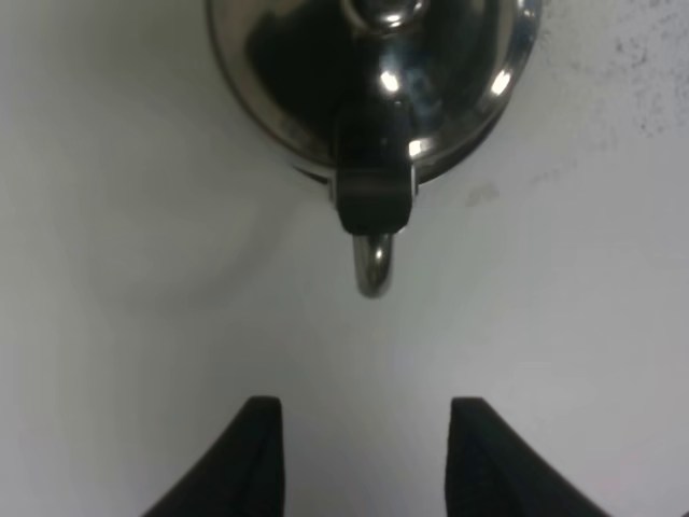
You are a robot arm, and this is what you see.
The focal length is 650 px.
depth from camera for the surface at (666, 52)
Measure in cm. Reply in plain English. The distance from the camera to the surface at (666, 52) is 22.6 centimetres.
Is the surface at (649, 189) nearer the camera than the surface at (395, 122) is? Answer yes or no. No.
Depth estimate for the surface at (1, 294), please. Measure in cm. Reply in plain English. The depth of the surface at (1, 294) is 24.6 centimetres.
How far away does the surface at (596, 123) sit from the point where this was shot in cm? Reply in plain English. Relative to the camera, the surface at (596, 123) sits at a depth of 23.0 centimetres.
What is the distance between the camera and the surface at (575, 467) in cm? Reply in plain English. The depth of the surface at (575, 467) is 25.6 centimetres.
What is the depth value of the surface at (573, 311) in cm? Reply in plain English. The camera sees the surface at (573, 311) at a depth of 24.3 centimetres.
